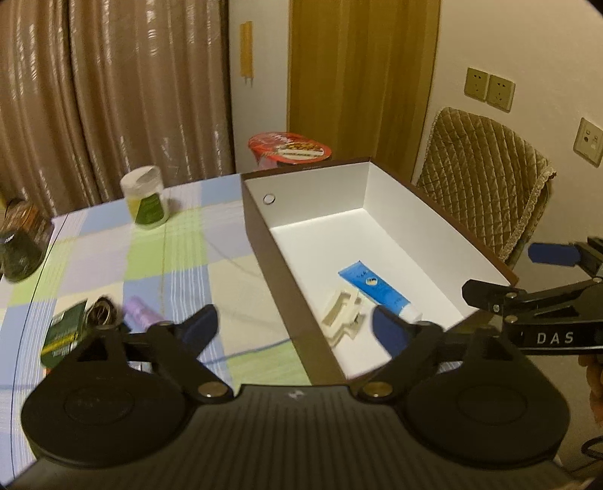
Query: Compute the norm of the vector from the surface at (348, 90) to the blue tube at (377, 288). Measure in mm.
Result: approx. 558 millimeters
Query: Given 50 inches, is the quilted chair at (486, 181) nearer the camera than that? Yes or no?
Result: yes
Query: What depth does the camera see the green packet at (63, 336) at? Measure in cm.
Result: approx. 26 centimeters
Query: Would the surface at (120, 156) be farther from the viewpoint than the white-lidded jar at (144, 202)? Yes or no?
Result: yes
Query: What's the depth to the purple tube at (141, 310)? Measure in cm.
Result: approx. 33 centimeters
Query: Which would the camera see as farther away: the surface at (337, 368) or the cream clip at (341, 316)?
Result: the cream clip at (341, 316)
